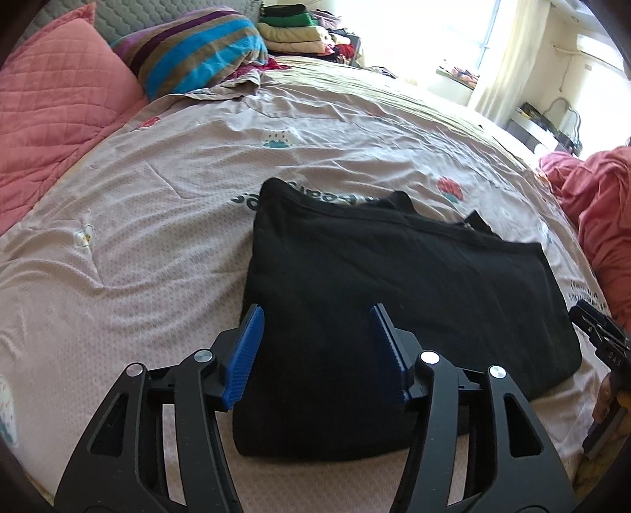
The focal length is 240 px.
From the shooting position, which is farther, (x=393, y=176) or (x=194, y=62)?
(x=194, y=62)

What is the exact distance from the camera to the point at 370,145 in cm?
38.8

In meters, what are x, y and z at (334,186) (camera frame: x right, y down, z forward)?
(0.023, -0.079, 0.283)

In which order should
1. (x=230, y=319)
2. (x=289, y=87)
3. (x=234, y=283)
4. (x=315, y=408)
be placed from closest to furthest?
(x=315, y=408)
(x=230, y=319)
(x=234, y=283)
(x=289, y=87)

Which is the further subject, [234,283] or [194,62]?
[194,62]

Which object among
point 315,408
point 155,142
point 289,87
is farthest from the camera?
point 289,87

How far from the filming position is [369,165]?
0.325 meters

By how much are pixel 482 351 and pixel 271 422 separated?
170 millimetres

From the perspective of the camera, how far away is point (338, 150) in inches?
13.30

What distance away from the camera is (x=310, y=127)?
1.276 ft

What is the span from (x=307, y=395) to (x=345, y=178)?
0.825 feet

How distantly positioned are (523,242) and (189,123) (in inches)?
24.56

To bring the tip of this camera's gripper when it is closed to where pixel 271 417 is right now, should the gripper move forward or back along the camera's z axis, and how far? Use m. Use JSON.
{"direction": "back", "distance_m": 0.024}

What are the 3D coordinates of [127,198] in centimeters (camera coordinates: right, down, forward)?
(-21.6, -6.2, 21.4)

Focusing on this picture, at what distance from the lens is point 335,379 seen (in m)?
0.124

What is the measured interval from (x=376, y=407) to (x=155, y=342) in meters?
0.151

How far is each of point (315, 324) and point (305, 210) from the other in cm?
10.4

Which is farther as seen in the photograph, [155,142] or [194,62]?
[194,62]

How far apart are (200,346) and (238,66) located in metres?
0.757

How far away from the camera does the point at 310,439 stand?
0.103 metres

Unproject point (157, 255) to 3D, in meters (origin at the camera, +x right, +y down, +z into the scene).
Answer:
(-0.138, 0.003, 0.181)

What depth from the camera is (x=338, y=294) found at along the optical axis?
0.165 m

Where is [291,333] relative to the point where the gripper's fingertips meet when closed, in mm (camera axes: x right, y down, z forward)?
(-14, 15, 11)

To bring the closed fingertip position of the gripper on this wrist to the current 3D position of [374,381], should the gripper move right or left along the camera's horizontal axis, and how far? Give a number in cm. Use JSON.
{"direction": "right", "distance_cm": 3.5}

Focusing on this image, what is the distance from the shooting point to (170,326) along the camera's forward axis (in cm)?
14.5

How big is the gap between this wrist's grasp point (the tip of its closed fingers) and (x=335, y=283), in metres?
0.044

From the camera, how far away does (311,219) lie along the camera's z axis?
0.209m
